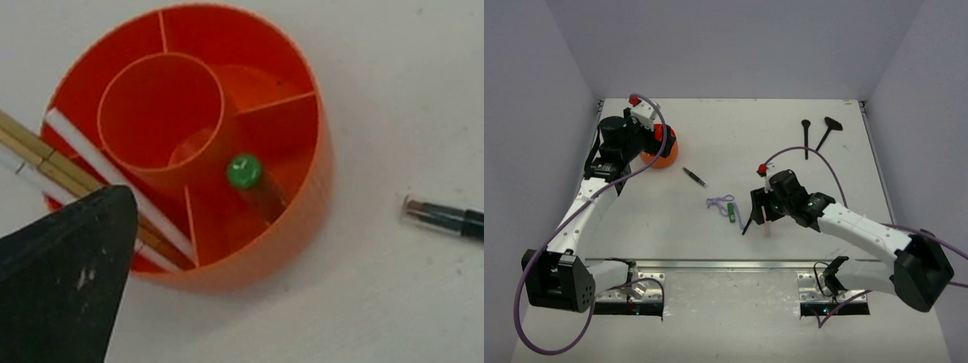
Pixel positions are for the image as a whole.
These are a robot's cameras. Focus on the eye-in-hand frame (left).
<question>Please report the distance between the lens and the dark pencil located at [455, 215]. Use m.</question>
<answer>0.379 metres</answer>
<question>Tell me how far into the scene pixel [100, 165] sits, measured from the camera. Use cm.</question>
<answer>34.4 centimetres</answer>
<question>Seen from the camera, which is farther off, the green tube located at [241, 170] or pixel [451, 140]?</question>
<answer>pixel [451, 140]</answer>
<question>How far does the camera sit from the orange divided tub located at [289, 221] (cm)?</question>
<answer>32.0 centimetres</answer>
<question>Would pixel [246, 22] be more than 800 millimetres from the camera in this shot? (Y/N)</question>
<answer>N</answer>
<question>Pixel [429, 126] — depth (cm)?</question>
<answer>40.6 centimetres</answer>
